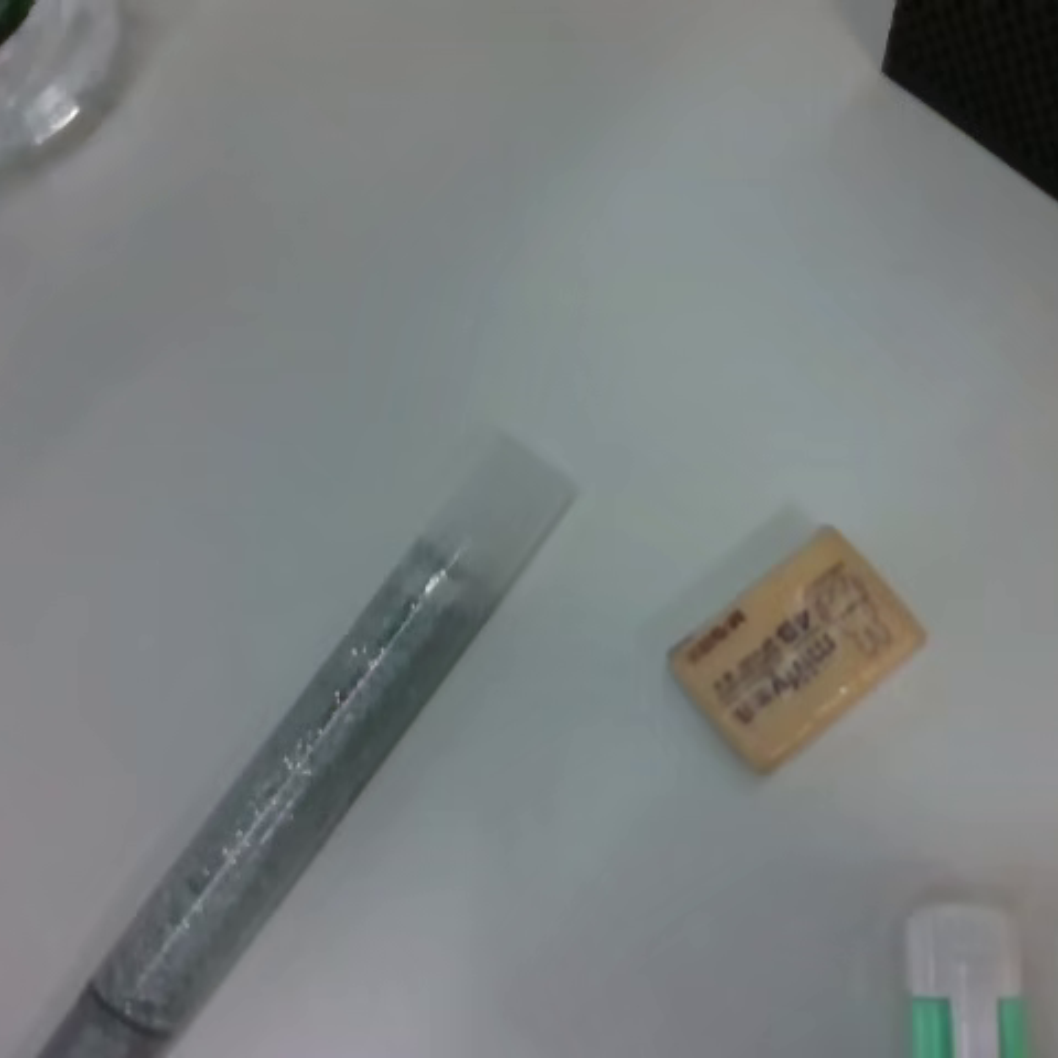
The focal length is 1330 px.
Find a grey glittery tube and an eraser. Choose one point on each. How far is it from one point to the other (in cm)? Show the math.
Grey glittery tube: pixel (369, 693), depth ≈ 19.6 cm
Eraser: pixel (810, 640), depth ≈ 19.1 cm
Gap across the image ≈ 6.5 cm
Depth gap = 19.6 - 19.1 = 0.5 cm
Total distance = √(gap across the image² + depth gap²) = √(6.5² + 0.5²) = 6.5 cm
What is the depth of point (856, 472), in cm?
20.4
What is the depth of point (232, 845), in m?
0.191
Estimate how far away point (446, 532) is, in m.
0.206
